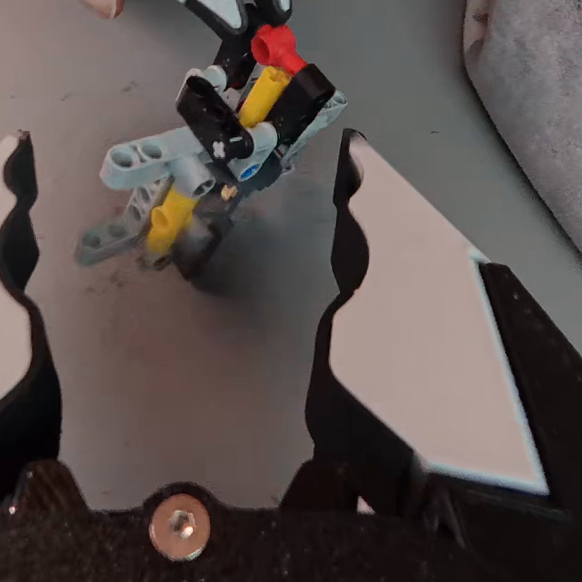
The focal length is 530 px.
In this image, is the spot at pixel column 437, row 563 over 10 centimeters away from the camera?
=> No.
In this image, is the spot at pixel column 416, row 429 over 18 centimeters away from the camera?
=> No.
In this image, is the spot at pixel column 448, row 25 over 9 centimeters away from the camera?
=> Yes.
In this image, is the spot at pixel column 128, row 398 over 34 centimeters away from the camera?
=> No.
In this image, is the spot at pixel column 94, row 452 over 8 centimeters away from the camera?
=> Yes.
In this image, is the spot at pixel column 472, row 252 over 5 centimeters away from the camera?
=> Yes.
